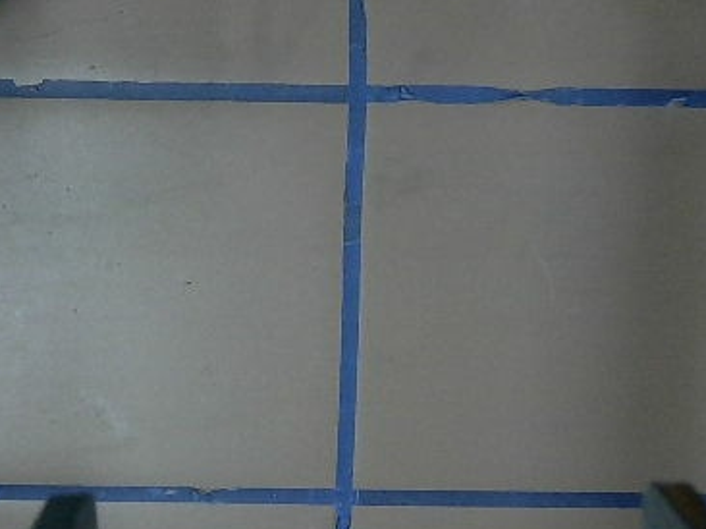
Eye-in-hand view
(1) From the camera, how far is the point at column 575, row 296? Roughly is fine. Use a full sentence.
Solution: Measured from the camera, the point at column 575, row 296 is 52 cm away.
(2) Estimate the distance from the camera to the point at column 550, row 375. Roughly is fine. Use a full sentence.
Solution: The distance between the lens and the point at column 550, row 375 is 53 cm.
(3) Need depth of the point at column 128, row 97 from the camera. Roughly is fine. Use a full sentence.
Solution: Looking through the camera, the point at column 128, row 97 is about 48 cm away.
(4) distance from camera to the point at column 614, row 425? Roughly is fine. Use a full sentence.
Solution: Relative to the camera, the point at column 614, row 425 sits at a depth of 54 cm.
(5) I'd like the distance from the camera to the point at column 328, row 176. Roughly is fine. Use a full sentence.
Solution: The picture puts the point at column 328, row 176 at a depth of 50 cm.
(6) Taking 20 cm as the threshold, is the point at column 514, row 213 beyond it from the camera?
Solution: Yes.
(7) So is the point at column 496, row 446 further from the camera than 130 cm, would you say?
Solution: No.
